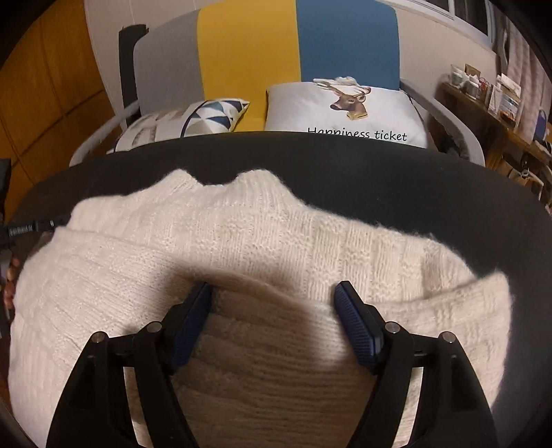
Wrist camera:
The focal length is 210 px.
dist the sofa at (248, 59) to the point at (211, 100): 212 mm
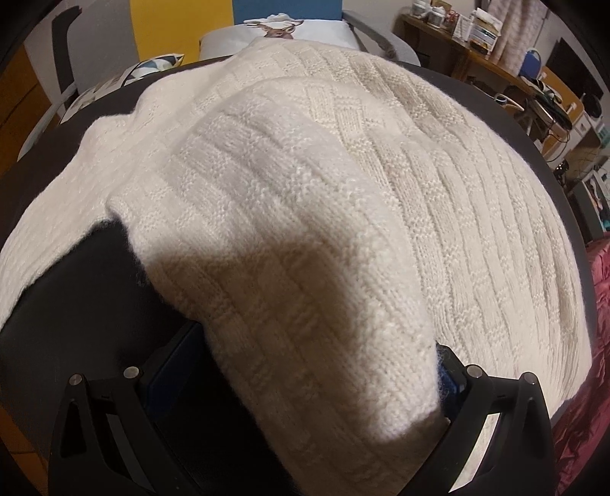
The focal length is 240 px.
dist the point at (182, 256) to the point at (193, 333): 36 mm
